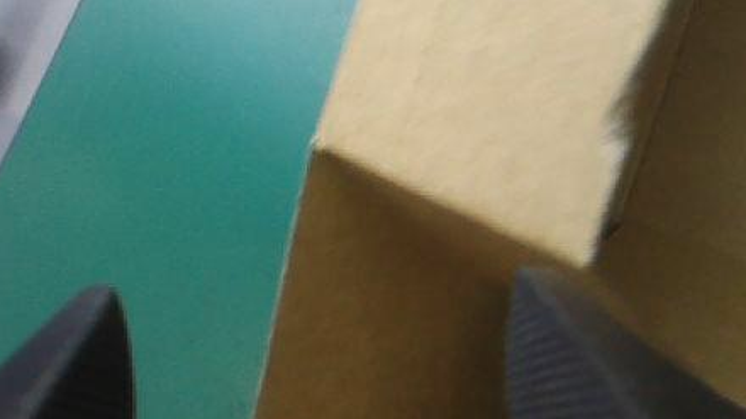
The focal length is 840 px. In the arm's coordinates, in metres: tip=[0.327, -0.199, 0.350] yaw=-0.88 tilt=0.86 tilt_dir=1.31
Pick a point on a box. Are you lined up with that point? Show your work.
Box: pixel (595, 80)
Where the gripper would land if lowered vertically: (697, 357)
Offset right in the picture ≈ 0.015 m, ignoring height (the point only appears left of the landing spot because of the viewpoint)
Offset up in the picture ≈ 0.070 m
Picture right, in the arm's axes = (cos(yaw), sin(yaw)) = (cos(-0.88), sin(-0.88)) = (0.637, -0.771)
Picture up, in the arm's axes = (-sin(yaw), cos(yaw)) = (0.771, 0.637)
Move = offset right * picture right + offset up * picture up = 0.015 * (0.637, -0.771) + 0.070 * (0.771, 0.637) = (0.064, 0.033) m
Target = tip + move = (0.327, -0.199) + (0.064, 0.033) = (0.391, -0.166) m
Distance to move = sqrt(0.064^2 + 0.033^2) = 0.072 m
Lined up (within 0.02 m)? 0.072 >= 0.02, so no
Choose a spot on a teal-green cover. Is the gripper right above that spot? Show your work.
Teal-green cover: pixel (151, 177)
Where the gripper would land if lowered vertically: (697, 357)
Offset right in the picture ≈ -0.301 m
Offset up in the picture ≈ 0.121 m
Picture right, in the arm's axes = (cos(yaw), sin(yaw)) = (cos(-0.88), sin(-0.88)) = (0.637, -0.771)
Picture up, in the arm's axes = (-sin(yaw), cos(yaw)) = (0.771, 0.637)
Move = offset right * picture right + offset up * picture up = -0.301 * (0.637, -0.771) + 0.121 * (0.771, 0.637) = (-0.098, 0.309) m
Target = tip + move = (0.327, -0.199) + (-0.098, 0.309) = (0.229, 0.110) m
Distance to move = sqrt((-0.098)^2 + 0.309^2) = 0.324 m
Lined up (within 0.02 m)? 0.324 >= 0.02, so no
